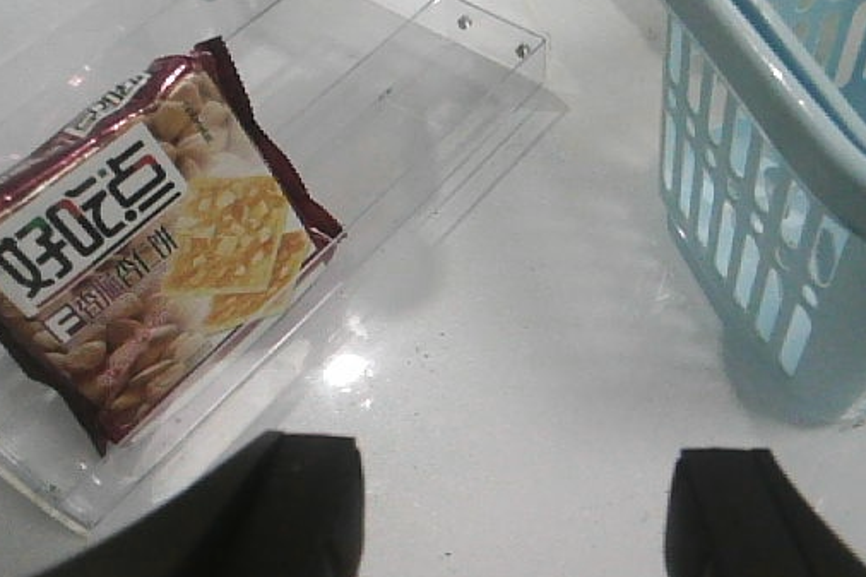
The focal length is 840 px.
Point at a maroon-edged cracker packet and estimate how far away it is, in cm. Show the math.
Location: (160, 226)
Edge pixels: (6, 347), (276, 145)
Size in the image = √((276 - 6)² + (347 - 145)²) = 337 px
Real size ≈ 13.8 cm
Distance = focal length × real size / size in the image = 840 × 13.8 / 337 = 34.4 cm
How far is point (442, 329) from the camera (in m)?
0.424
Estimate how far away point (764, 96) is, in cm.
25.6
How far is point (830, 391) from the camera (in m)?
0.353
